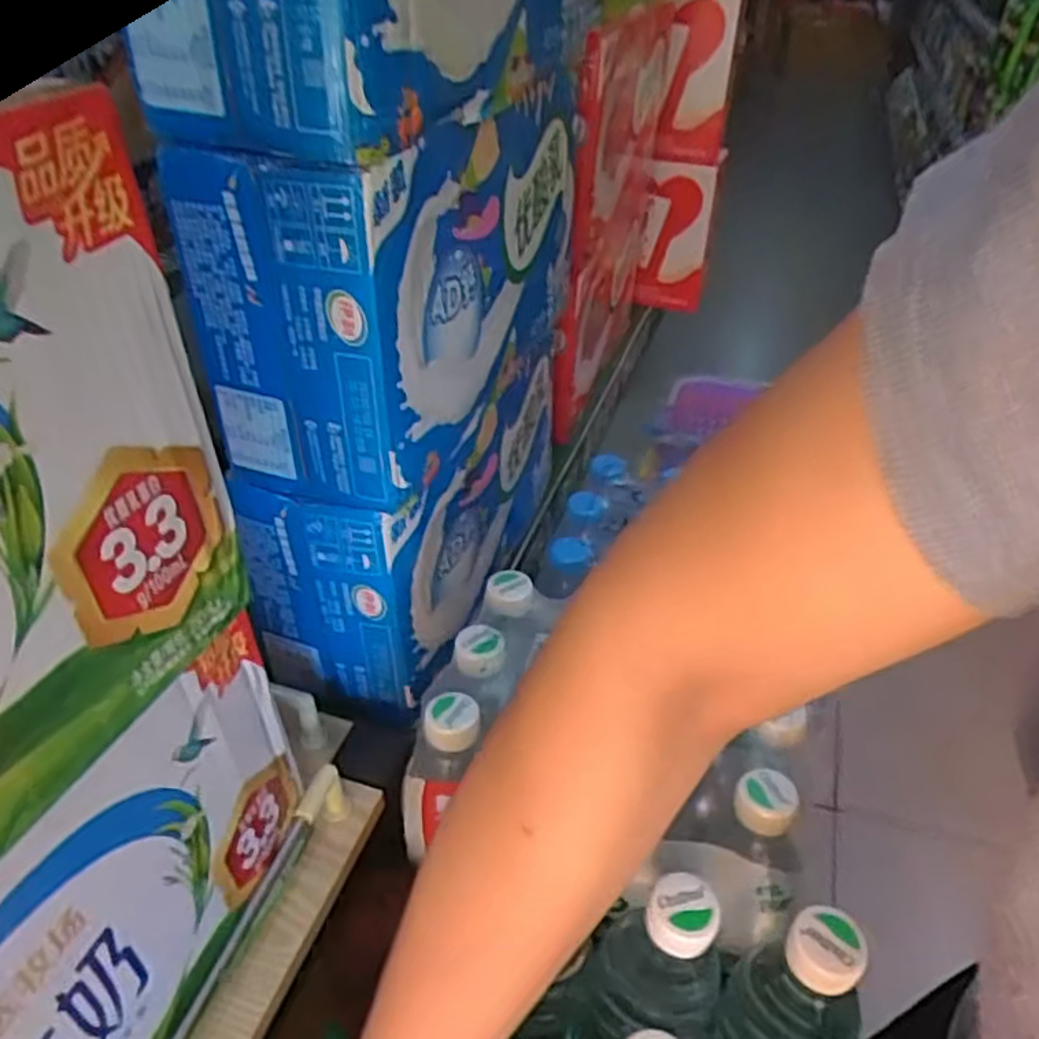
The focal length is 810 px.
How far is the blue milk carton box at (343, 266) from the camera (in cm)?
53.5
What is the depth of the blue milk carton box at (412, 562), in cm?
65.3
